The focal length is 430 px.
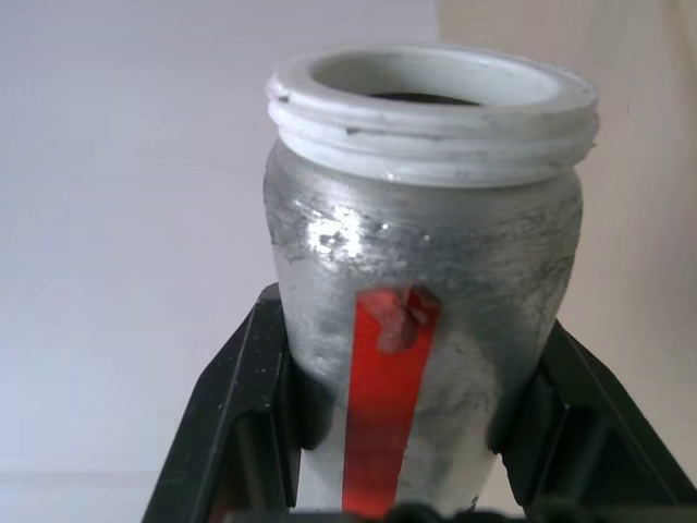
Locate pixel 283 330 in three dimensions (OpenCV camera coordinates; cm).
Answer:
(-1.1, 1.1, 6.9)

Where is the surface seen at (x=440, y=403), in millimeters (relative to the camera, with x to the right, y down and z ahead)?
(13, 20, 60)

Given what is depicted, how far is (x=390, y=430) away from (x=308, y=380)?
1.4cm

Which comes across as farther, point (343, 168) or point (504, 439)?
point (504, 439)

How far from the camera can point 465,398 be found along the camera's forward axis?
0.200 feet

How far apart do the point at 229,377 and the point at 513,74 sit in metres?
0.060

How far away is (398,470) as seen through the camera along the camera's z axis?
6.9cm

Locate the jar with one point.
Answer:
(418, 317)

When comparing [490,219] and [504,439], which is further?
[504,439]

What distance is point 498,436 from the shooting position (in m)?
0.072

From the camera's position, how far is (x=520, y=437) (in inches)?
2.76

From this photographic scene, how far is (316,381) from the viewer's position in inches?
2.53

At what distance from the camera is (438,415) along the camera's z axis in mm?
62

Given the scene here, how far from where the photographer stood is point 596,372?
0.065 metres

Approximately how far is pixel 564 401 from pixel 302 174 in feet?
0.158

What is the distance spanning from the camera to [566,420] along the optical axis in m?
0.061
